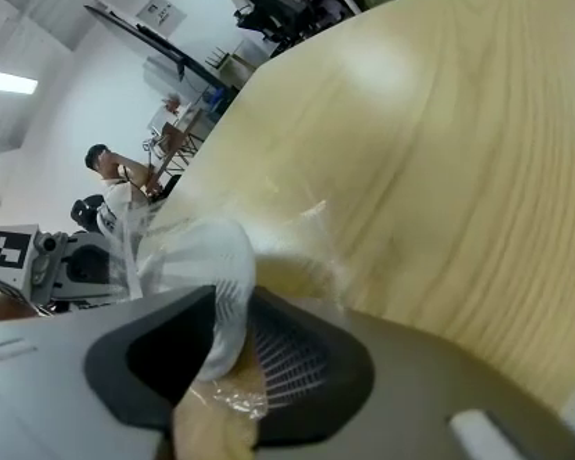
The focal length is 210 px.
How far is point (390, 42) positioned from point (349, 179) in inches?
6.19

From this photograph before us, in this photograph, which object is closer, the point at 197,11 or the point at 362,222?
the point at 362,222

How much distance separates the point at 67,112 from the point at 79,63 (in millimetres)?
766

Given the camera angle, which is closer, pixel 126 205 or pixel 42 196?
pixel 126 205

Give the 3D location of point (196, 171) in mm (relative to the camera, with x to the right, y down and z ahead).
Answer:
(-193, -123, 403)

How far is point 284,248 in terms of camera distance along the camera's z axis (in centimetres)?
15.2

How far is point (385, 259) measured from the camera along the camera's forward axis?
0.105 metres

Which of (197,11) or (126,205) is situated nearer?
(126,205)

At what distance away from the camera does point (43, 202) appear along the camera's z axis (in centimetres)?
187.1

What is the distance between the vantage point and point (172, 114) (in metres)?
1.774

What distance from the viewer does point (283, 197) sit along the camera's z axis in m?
0.176

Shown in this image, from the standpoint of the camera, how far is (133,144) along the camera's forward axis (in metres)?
2.296

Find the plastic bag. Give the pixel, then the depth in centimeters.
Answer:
(327, 236), 13.3 centimeters

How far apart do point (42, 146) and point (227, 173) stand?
374.5cm

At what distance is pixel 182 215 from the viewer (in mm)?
344

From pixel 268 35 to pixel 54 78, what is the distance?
3244 mm

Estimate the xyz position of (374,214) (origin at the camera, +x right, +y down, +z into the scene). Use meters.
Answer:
(0.049, -0.008, 0.118)

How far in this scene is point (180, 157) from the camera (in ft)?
6.643
